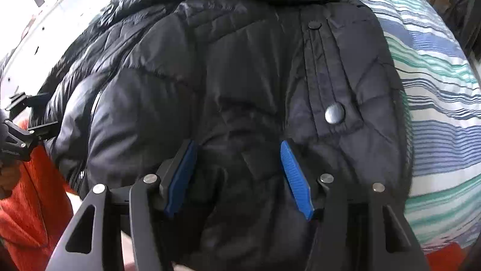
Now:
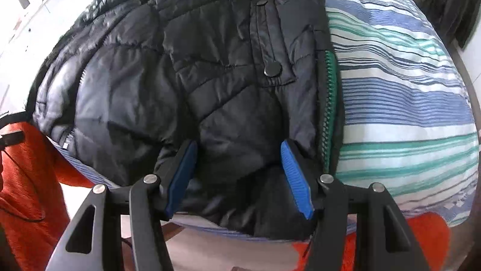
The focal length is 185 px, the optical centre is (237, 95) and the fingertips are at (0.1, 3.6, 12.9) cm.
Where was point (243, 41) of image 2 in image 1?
[298, 78]
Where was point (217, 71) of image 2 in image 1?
[275, 127]
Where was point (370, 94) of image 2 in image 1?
[428, 141]
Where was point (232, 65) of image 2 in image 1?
[289, 117]
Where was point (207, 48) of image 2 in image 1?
[262, 92]
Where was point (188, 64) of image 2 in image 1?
[240, 115]
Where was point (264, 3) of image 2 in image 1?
[318, 27]
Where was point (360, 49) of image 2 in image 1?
[415, 85]
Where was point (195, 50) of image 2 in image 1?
[247, 95]
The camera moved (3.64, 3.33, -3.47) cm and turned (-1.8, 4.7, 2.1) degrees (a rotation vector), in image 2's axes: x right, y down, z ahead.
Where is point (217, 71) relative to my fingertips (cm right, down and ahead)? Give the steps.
Match in image 1: (275, 127)
Lens distortion: small
Corrected for the turn = (275, 127) rotated by (1.8, -4.7, -2.1) degrees = (260, 120)
Disparity in y = 120 - 71 = 49 px
Pixels from centre = 120 - 95 = 25 px
Depth = (focal length * move down - pixels from centre * move ahead) / disparity = (185 * 3.33 - 25 * (-3.47)) / 49 = (616.05 - (-86.75)) / 49 = 702.8 / 49 = 14.3 cm
Right of the camera = (x - centre x) * depth / focal length = (217 - 237) * 14.3 / 185 = -1.5 cm
Down from the camera = (y - centre y) * depth / focal length = (71 - 95) * 14.3 / 185 = -1.9 cm
Offset = (right, down, depth) - fingertips = (-1.5, -1.9, 14.3) - (0.1, 3.6, 12.9) = (-1.6, -5.5, 1.4) cm
Between the fingers? no
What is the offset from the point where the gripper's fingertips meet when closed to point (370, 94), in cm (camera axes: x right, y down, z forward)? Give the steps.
Match in image 1: (428, 141)
Lens distortion: too large to triangulate
Depth by eye ≈ 14.7 cm
Right of the camera ≈ 12.9 cm
Down from the camera ≈ -0.1 cm
Offset = (right, down, depth) - fingertips = (12.9, -0.1, 14.7) - (0.1, 3.6, 12.9) = (12.8, -3.7, 1.8) cm
Between the fingers? no
